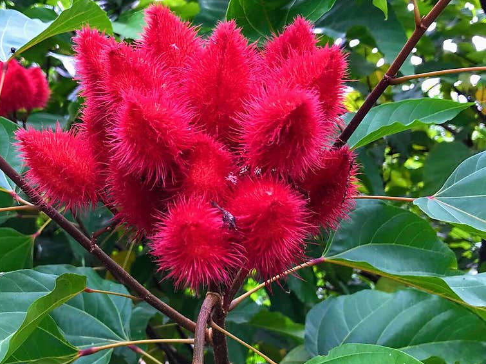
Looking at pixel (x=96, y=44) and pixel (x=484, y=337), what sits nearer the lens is pixel (x=96, y=44).
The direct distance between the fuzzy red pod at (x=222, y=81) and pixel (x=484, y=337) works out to 21.1 cm.
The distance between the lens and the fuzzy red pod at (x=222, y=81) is 31.2 cm.
